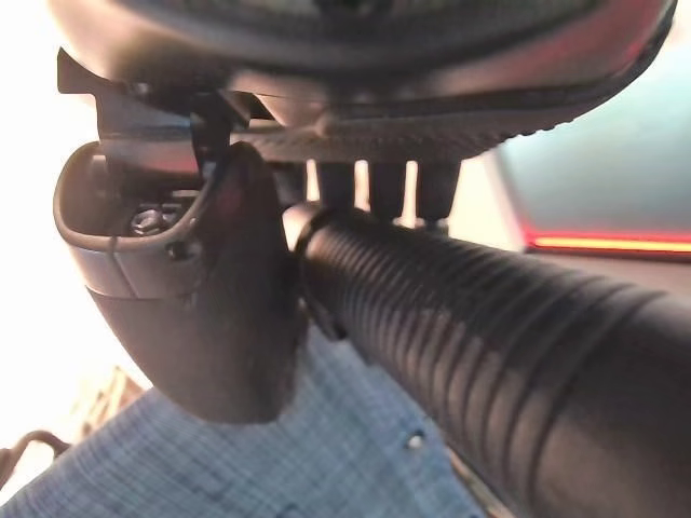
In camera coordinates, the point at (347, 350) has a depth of 6.3 inches.
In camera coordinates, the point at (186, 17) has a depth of 1.7 inches.
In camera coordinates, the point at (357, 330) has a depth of 2.8 inches.
